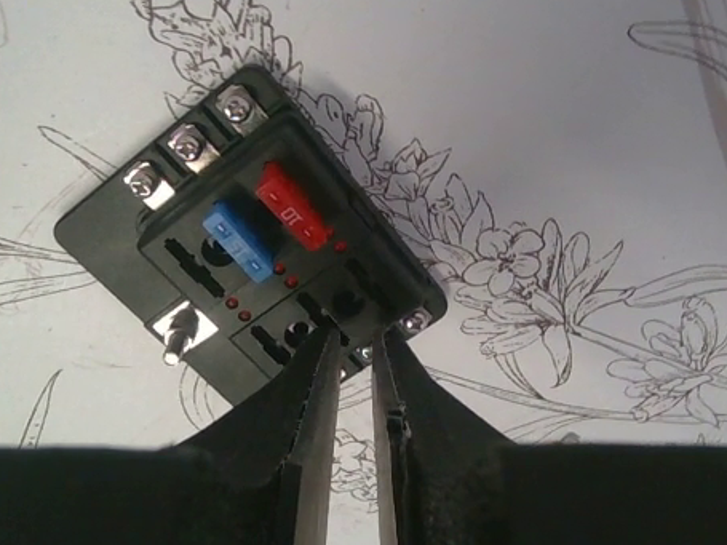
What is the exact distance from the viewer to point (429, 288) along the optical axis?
0.17m

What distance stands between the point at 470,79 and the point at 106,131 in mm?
91

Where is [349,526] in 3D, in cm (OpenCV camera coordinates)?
(-0.5, 8.8, 21.9)

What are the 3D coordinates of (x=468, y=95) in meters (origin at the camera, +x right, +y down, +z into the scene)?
(0.026, -0.044, 0.156)

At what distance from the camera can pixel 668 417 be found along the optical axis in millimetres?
206

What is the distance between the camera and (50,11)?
142mm

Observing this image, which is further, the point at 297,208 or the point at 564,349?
the point at 564,349

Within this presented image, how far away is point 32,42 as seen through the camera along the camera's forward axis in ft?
0.47

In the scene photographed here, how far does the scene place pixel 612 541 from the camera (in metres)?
0.03

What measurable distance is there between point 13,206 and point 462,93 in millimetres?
119

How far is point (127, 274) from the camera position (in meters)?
0.17

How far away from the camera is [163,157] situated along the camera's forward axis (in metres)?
0.15

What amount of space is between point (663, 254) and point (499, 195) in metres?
0.05

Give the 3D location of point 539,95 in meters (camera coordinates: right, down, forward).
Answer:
(0.044, -0.045, 0.157)

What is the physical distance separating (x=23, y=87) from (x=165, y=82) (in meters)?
0.03

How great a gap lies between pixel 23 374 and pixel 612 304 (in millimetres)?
175

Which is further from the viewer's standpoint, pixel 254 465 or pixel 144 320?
pixel 144 320

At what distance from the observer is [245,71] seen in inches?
5.80

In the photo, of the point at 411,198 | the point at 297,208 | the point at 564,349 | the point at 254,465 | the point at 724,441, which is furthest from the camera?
the point at 724,441

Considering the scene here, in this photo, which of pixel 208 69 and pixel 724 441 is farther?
pixel 724 441

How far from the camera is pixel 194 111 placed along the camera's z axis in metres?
0.15

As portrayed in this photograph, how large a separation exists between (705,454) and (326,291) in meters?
0.13

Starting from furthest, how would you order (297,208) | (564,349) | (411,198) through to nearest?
(564,349) > (411,198) > (297,208)
